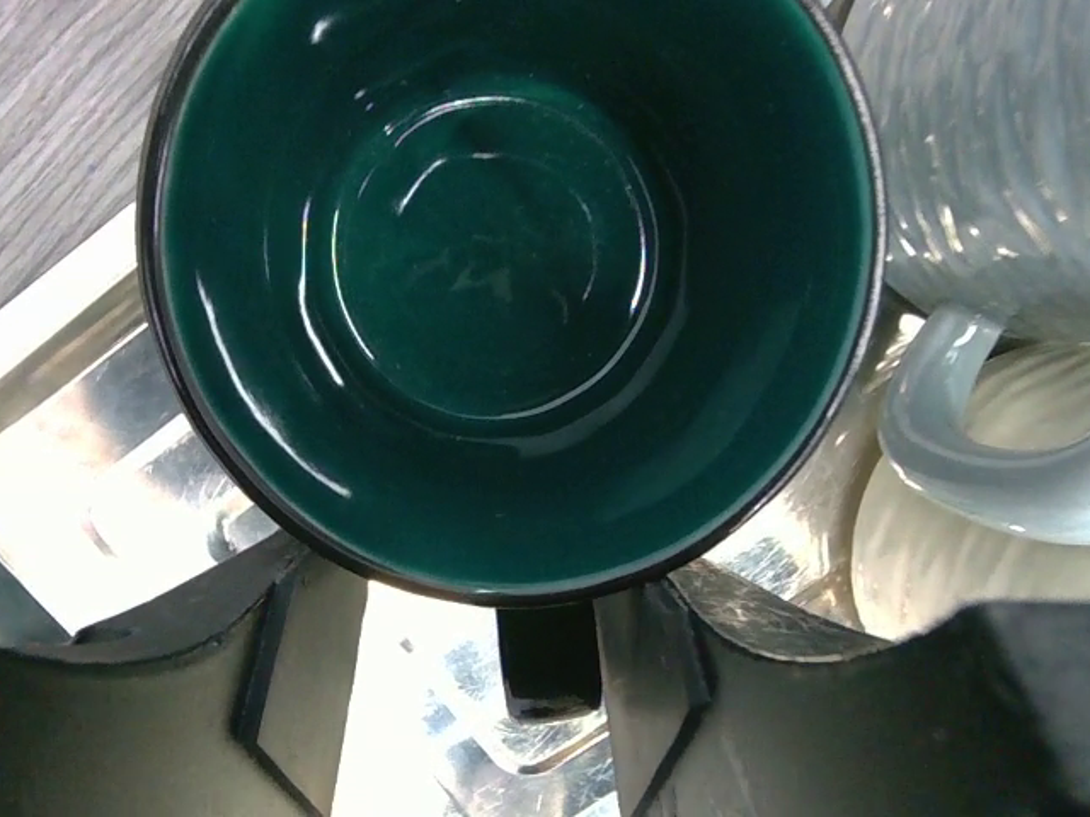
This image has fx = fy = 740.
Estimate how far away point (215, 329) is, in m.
0.09
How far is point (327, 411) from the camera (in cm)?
10.8
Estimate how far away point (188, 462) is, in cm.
17.6
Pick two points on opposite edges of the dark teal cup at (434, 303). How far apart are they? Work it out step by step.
True size: about 8.5 cm
Opposite edges: (147, 303), (874, 303)
Size in the image = 874 - 147 = 727 px
